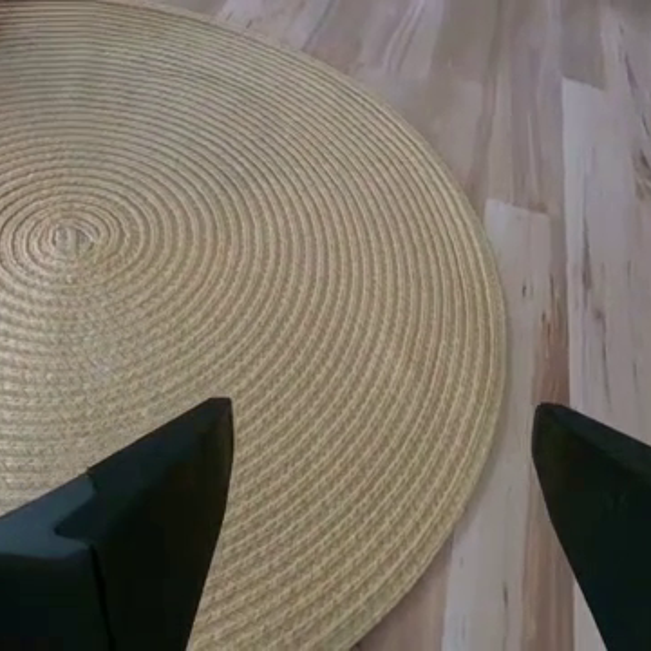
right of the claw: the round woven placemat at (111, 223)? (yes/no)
No.
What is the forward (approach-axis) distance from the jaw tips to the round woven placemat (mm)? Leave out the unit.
158
